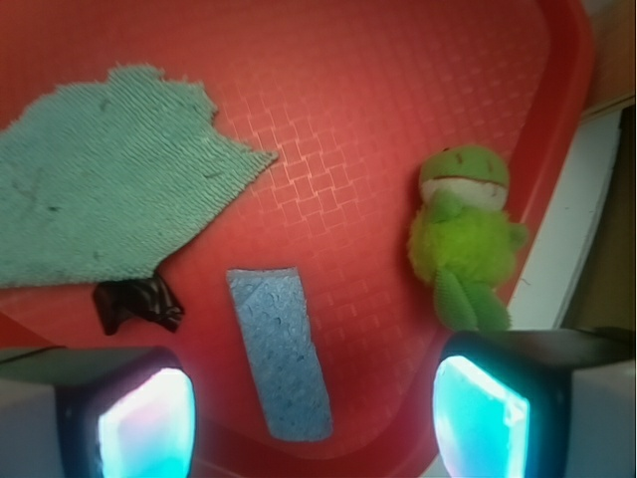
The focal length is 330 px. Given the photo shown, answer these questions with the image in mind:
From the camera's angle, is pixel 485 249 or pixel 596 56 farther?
pixel 596 56

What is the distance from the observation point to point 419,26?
0.495ft

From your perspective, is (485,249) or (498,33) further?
(498,33)

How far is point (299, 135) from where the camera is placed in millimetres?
144

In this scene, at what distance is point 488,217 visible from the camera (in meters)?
0.118

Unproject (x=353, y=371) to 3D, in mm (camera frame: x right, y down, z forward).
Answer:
(23, 57, 146)

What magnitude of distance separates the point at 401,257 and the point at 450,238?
0.033 metres

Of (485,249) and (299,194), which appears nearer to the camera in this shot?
(485,249)

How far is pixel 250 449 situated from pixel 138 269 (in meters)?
0.089

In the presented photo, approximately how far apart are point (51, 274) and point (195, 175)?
0.229 feet

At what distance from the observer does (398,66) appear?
0.149 m

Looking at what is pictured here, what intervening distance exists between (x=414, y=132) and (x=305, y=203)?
2.39 inches

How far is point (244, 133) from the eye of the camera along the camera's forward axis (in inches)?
5.58

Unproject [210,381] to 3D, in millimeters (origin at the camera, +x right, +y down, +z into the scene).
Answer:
(-40, 60, 140)

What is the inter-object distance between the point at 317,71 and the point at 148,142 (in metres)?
0.080

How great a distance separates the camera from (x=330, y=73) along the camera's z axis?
146mm

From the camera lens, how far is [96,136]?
13.2cm

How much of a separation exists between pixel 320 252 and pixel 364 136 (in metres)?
0.056

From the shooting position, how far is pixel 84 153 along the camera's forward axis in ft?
0.431

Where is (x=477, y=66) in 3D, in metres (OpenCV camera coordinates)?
(0.085, -0.087, 0.153)

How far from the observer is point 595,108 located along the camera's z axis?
0.143m
